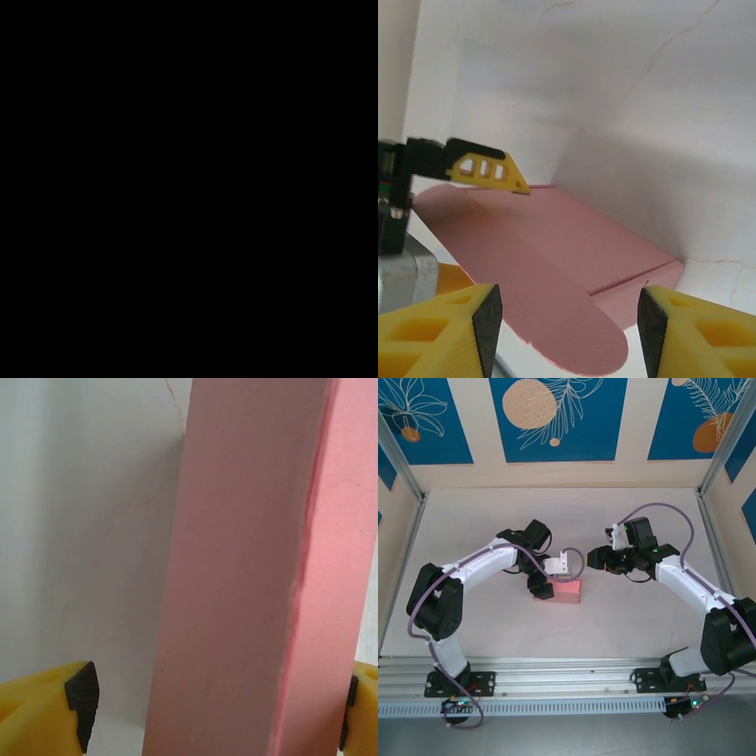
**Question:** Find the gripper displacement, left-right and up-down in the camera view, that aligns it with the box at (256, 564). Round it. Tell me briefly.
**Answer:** 0.01 metres right and 0.04 metres up.

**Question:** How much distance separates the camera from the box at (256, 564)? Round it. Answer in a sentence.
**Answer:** The camera is 0.07 metres from the box at (256, 564).

